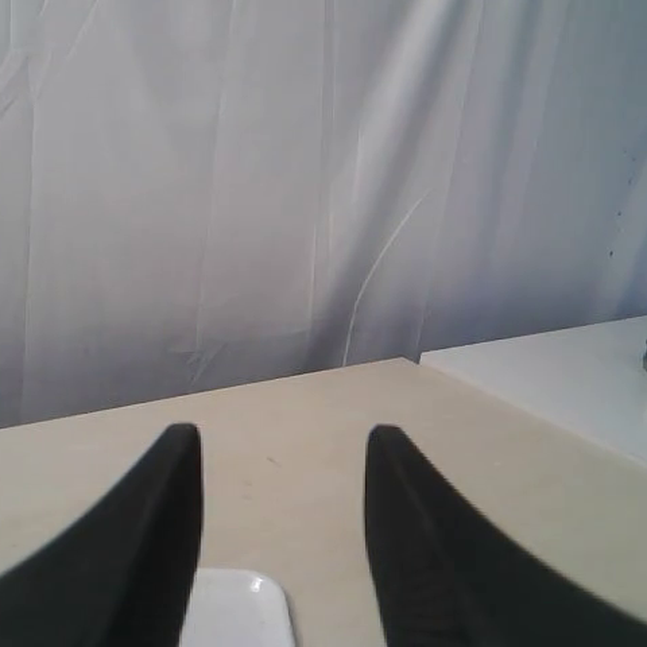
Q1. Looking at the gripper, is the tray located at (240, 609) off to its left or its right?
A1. left

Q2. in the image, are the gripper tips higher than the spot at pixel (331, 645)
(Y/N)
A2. Y

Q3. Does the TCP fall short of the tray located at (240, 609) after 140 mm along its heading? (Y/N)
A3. Y

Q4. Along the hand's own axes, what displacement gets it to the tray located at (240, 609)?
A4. 27 mm left; 270 mm down; 231 mm forward

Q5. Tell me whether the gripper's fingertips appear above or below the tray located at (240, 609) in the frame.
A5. above

